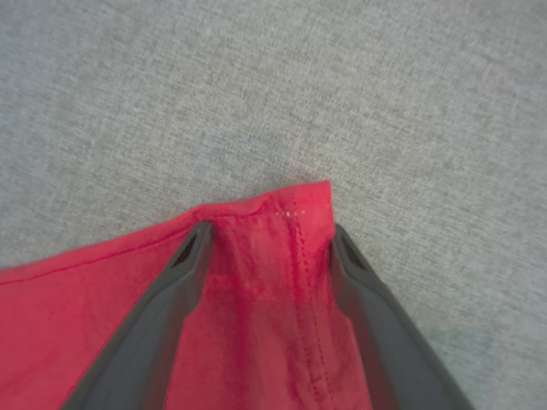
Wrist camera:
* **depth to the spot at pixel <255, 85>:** 8.1 cm
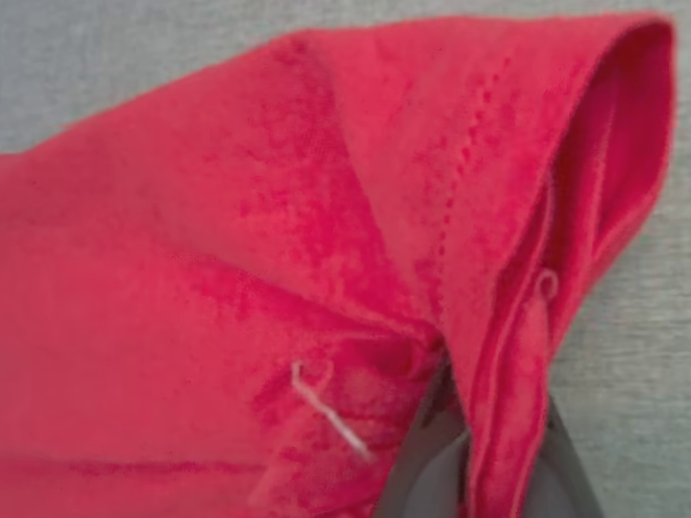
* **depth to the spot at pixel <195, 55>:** 14.0 cm
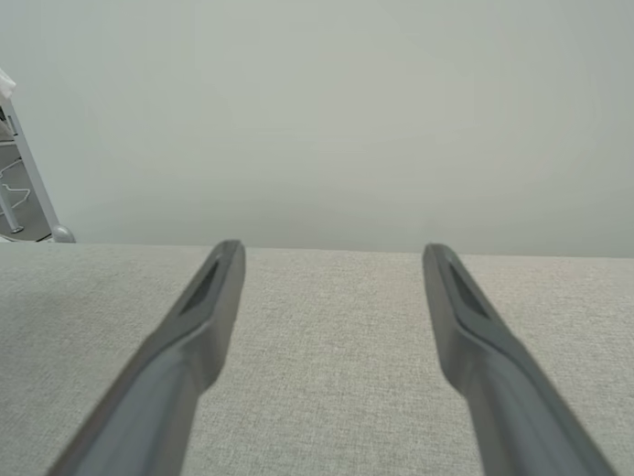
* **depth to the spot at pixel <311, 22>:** 49.2 cm
